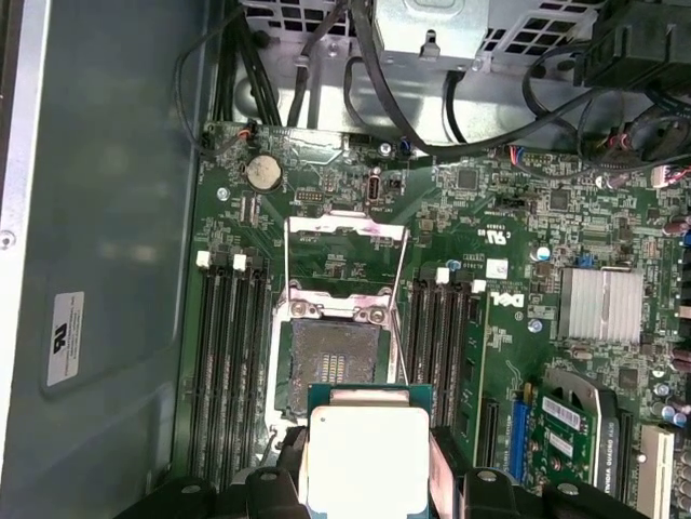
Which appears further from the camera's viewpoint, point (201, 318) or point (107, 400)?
point (201, 318)

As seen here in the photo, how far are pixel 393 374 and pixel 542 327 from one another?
0.095 meters

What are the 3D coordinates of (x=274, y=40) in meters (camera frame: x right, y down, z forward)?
(-0.045, -0.145, 0.275)

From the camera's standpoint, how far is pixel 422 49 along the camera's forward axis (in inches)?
7.06

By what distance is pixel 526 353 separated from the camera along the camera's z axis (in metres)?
0.259

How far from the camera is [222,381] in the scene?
25.2 centimetres

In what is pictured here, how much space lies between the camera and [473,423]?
228 millimetres

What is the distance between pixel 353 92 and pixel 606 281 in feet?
0.633

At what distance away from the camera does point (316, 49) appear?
0.890 feet

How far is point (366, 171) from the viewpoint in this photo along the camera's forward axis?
258 mm

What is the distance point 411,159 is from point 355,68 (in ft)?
0.235

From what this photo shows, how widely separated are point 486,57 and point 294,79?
125mm

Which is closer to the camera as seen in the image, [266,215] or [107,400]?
[107,400]

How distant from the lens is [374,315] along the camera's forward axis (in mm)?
251

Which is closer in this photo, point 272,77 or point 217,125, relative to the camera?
point 217,125

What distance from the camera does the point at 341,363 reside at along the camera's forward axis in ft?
0.825

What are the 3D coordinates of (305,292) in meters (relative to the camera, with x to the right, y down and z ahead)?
(-0.022, 0.015, 0.244)
